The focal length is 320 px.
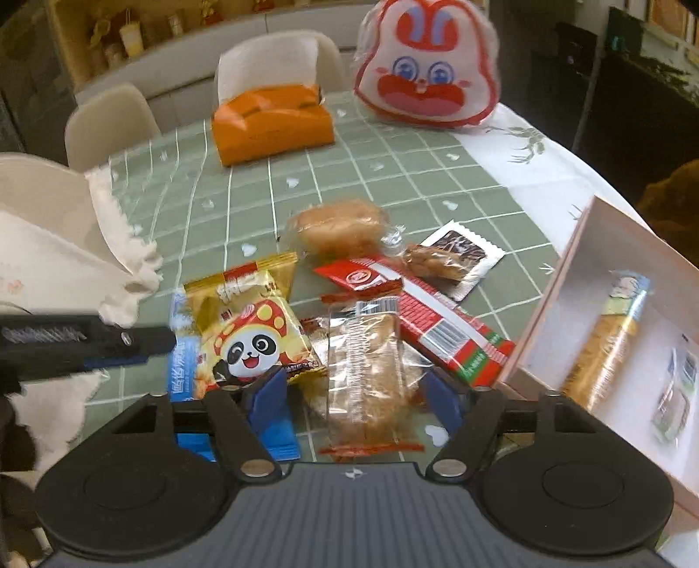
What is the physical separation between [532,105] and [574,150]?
1.496 ft

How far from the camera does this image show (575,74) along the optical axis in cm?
135.6

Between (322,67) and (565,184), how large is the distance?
0.757m

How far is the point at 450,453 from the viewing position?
0.061m

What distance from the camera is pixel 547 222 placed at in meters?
0.289

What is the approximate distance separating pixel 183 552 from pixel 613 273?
32.9cm

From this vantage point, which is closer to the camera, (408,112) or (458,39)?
(458,39)

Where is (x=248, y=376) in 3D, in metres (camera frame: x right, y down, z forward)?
(-0.059, 0.046, 0.175)

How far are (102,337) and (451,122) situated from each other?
46.9cm

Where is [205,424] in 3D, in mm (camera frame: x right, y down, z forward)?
(-41, 36, 79)

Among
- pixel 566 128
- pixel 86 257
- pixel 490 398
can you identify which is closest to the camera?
pixel 490 398

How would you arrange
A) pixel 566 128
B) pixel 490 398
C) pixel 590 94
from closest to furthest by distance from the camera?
pixel 490 398, pixel 590 94, pixel 566 128

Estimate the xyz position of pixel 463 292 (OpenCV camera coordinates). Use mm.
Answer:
(86, -3, 244)

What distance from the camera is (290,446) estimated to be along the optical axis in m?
0.180

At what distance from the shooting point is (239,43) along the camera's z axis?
855mm

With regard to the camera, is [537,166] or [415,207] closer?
[415,207]

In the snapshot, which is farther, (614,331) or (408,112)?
(408,112)

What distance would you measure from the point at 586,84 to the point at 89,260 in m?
2.513

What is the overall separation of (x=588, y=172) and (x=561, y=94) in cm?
196.3

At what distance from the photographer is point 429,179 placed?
34.1 centimetres

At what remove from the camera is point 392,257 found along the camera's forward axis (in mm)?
250

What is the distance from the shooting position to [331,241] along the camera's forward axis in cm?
24.4

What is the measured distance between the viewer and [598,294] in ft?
0.747
